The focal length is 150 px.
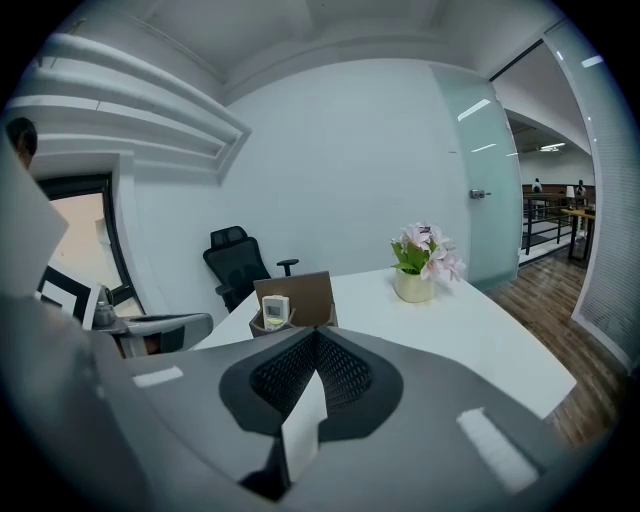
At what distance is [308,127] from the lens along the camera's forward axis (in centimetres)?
109.3

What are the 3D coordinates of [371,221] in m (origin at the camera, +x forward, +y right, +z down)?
(1.226, 0.445, -0.275)

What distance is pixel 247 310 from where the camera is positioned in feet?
1.644

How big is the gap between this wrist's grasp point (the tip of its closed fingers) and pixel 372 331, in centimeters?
26.4

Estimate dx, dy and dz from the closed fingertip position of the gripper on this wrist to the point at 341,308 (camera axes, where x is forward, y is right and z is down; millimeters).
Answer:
(308, 71, 103)

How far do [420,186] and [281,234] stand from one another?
131.5 cm

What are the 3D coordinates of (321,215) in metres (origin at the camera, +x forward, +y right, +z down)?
(1.288, 0.022, -0.334)

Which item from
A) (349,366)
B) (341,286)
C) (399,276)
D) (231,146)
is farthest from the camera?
(231,146)

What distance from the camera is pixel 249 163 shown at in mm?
1272

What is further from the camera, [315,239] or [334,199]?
[315,239]

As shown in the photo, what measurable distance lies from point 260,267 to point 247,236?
12.97 inches

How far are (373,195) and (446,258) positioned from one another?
1.015 meters

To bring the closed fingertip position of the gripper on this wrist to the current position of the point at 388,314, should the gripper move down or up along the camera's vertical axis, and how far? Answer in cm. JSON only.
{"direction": "down", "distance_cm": 9.9}

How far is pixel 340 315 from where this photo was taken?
38.6cm

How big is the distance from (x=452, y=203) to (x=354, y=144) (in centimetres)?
100.1

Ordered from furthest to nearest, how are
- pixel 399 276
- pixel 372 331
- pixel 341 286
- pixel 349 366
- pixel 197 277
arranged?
pixel 197 277
pixel 341 286
pixel 399 276
pixel 372 331
pixel 349 366

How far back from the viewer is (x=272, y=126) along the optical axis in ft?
3.729

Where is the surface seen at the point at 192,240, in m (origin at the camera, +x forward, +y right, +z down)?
(1.052, -1.065, -0.113)

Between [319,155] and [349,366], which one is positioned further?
[319,155]

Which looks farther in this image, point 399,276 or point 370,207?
point 370,207

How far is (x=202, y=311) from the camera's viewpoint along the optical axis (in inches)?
40.51

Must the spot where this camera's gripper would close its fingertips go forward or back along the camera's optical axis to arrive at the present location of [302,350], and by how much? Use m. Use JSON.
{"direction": "back", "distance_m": 0.024}

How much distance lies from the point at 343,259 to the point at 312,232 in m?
0.372

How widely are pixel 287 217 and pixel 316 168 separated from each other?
50.3cm

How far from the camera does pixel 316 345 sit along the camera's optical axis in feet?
0.309

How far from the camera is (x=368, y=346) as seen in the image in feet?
0.235

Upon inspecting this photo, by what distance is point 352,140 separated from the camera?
1.069 metres
